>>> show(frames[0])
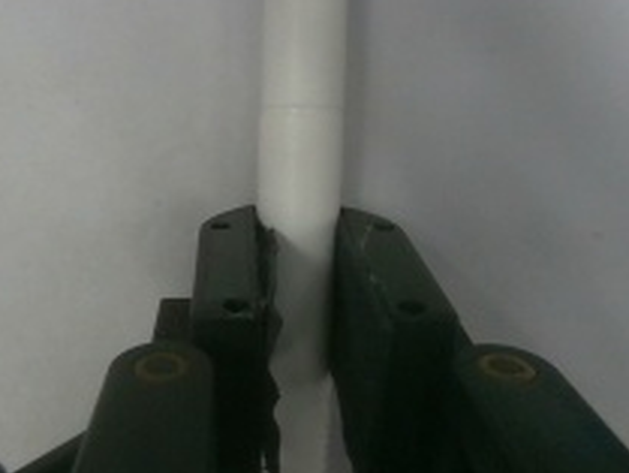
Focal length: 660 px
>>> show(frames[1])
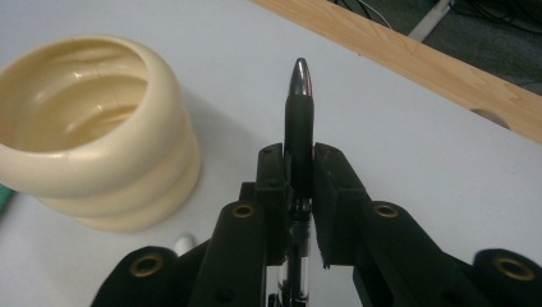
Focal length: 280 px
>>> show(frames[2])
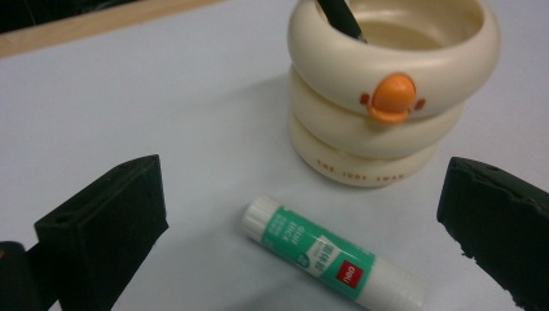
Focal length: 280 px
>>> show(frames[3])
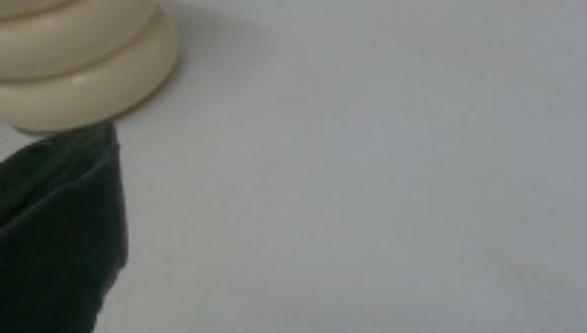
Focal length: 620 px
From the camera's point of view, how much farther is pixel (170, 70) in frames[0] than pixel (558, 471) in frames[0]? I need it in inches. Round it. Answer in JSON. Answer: {"value_in": 2}
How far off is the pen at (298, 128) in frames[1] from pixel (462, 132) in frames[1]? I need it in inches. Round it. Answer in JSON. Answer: {"value_in": 10}
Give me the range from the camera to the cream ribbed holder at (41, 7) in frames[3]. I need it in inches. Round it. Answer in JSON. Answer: {"value_in": 11}
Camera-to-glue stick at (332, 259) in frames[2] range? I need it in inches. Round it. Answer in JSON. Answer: {"value_in": 6}
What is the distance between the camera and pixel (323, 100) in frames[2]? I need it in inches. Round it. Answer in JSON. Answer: {"value_in": 6}
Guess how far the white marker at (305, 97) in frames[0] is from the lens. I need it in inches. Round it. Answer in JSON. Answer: {"value_in": 3}
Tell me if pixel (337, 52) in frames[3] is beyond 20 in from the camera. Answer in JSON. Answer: {"value": false}
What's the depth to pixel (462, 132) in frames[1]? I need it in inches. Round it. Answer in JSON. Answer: {"value_in": 10}
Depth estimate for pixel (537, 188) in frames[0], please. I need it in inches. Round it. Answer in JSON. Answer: {"value_in": 5}
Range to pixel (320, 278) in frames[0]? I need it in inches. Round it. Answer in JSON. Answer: {"value_in": 3}
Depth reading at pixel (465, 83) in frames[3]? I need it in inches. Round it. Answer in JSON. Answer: {"value_in": 11}
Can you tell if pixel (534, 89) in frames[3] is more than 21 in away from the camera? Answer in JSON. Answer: {"value": false}
